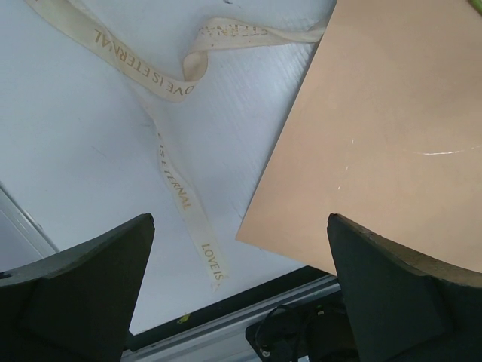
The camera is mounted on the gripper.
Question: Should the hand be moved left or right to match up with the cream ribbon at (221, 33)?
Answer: left

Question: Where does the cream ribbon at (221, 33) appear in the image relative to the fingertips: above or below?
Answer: above

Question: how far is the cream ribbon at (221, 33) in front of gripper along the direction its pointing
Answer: 6.5 inches

